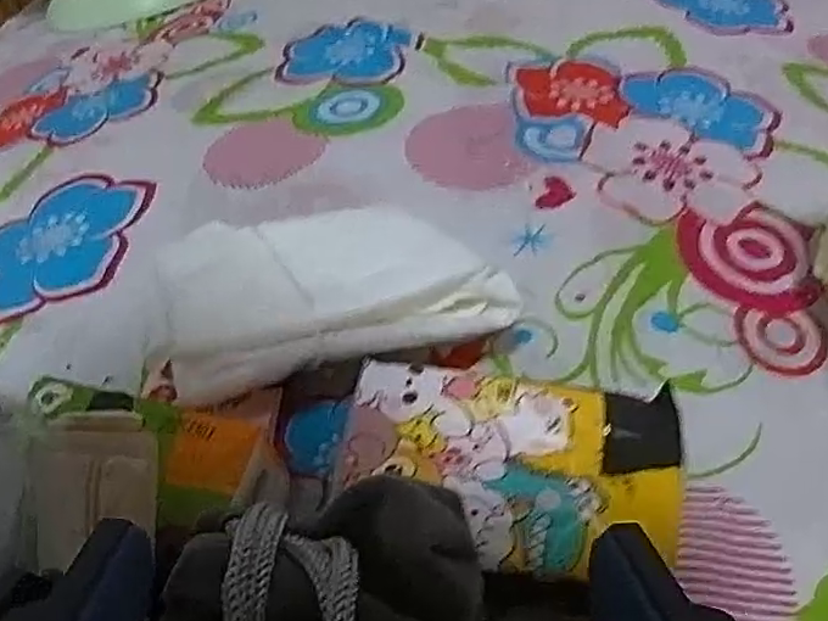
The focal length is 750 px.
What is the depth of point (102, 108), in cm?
36.5
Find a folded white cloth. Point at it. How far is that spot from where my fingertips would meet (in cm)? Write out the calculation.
Where the fingertips would meet: pixel (375, 547), depth ≈ 12.9 cm
Folded white cloth: pixel (339, 285), depth ≈ 18.9 cm
Forward = object depth - fingertip depth = 18.9 - 12.9 = 6.0 cm
Right of the fingertips ≈ -0.9 cm
Down from the fingertips ≈ -5.0 cm
Total distance = √(forward² + right² + down²) = √(6.0² + (-0.9)² + (-5.0)²) = 7.9 cm
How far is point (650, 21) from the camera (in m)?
0.35
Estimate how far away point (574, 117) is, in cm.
28.8
